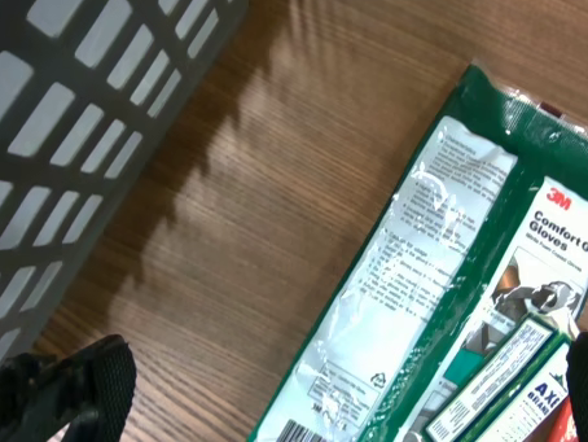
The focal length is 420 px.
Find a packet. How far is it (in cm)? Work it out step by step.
Position in the image: (425, 241)
Opposite edges: (358, 251), (439, 298)
Span in pixels = sqrt((439 - 358)^2 + (298 - 251)^2) = 94 px
Physical span: about 5.2 cm
Depth = focal length * physical span / span in pixels = 420 * 5.2 / 94 = 23.2 cm
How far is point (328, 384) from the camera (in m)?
0.229
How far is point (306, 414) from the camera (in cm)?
22.8
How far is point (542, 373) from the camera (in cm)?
21.3
